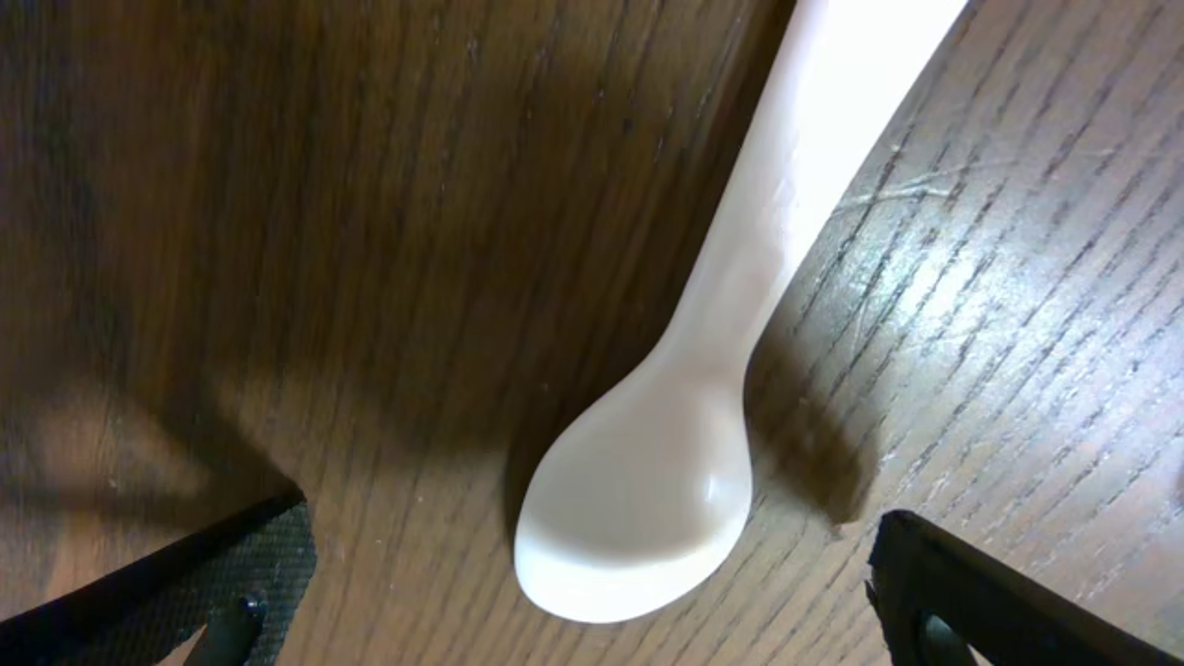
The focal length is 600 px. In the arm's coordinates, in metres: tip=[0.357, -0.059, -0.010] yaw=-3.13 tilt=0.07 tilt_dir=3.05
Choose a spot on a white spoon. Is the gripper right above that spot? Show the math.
White spoon: at (639, 496)
Going straight down, the gripper lands at: (585, 550)
Gap right in the picture ≈ 0.007 m
Gap up in the picture ≈ 0.013 m
Picture right, in the arm's axes = (cos(yaw), sin(yaw)) = (cos(-3.13), sin(-3.13)) = (-1.000, -0.012)
Picture up, in the arm's axes = (-sin(yaw), cos(yaw)) = (0.012, -1.000)
Move = gap right × picture right + gap up × picture up = 0.007 × (-1.000, -0.012) + 0.013 × (0.012, -1.000) = (-0.007, -0.013) m
Goal = tip + move = (0.357, -0.059) + (-0.007, -0.013) = (0.350, -0.072) m
Distance to move = √((-0.007)² + (-0.013)²) = 0.015 m
Lined up (within 0.02 m)? 0.015 < 0.02, so yes
